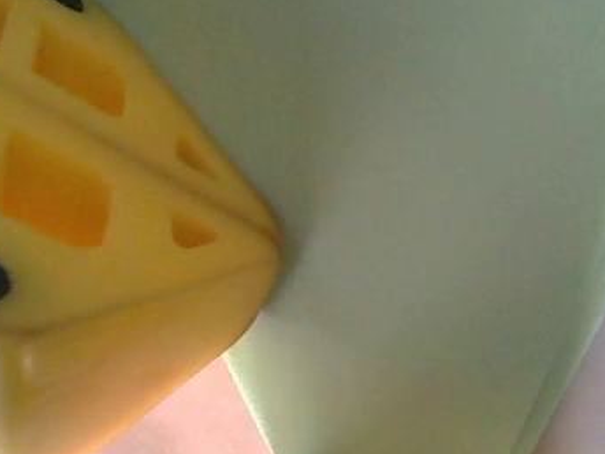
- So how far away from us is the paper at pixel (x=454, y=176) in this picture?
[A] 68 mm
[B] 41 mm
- [A] 68 mm
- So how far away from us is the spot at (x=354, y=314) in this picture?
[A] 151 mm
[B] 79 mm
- [B] 79 mm
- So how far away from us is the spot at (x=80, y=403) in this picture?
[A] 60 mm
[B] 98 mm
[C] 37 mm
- [A] 60 mm
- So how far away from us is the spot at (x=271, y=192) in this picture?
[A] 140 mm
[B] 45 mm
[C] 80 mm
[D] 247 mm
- [C] 80 mm
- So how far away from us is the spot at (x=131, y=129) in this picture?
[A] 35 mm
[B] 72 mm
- [B] 72 mm
